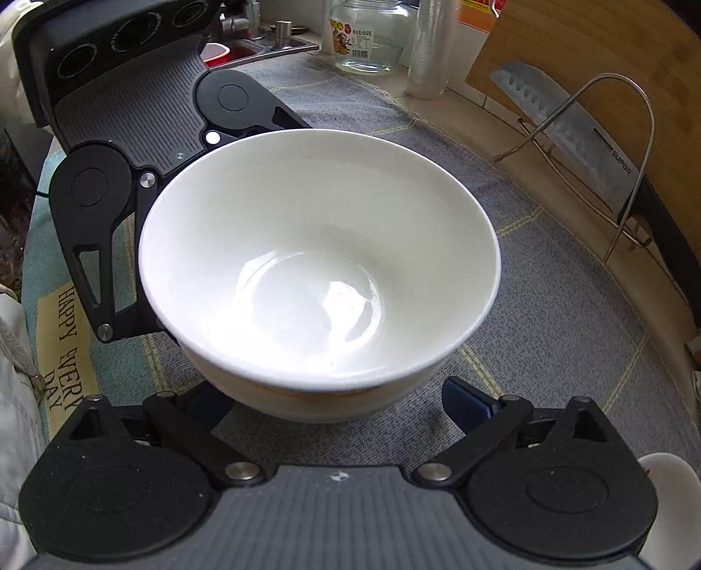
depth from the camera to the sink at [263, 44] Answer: 48.0 cm.
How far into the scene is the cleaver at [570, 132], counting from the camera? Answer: It's roughly 19.3 cm from the lens.
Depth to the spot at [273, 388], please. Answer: Depth: 6.5 cm.
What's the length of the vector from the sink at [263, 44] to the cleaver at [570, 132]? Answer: Estimated: 57.3 cm.
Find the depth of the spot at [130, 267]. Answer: Roughly 18.9 cm.
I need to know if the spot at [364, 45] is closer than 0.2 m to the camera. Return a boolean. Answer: false
